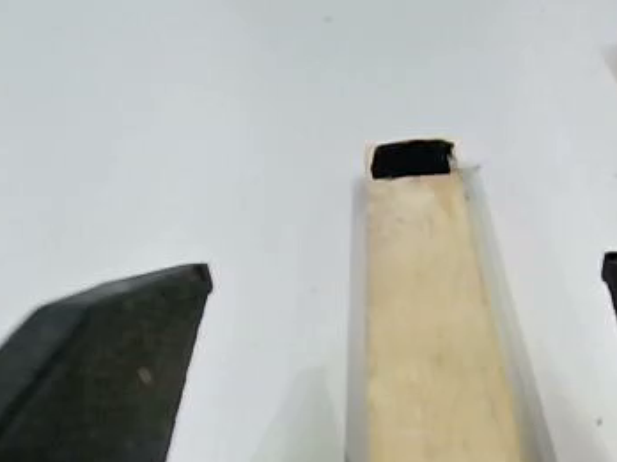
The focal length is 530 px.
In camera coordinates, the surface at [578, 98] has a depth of 18.1 centimeters.
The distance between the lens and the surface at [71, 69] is 26.4 centimeters.
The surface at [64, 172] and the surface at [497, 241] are 15.5 centimeters apart.
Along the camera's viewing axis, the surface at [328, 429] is 11.2 centimeters out.
